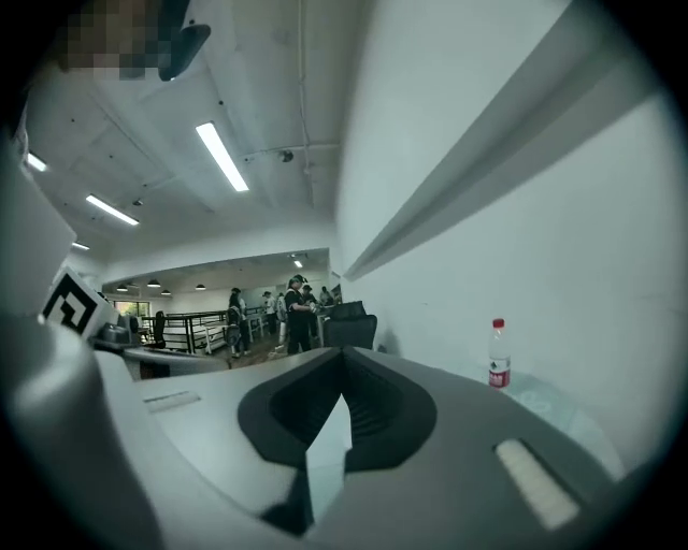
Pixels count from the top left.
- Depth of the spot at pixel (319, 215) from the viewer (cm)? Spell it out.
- three hundred fifty-four centimetres
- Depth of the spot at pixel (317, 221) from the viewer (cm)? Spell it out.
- three hundred fifty-one centimetres
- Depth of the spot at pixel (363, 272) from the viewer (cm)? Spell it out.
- two hundred twenty centimetres
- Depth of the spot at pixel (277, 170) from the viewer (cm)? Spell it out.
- two hundred thirty-eight centimetres
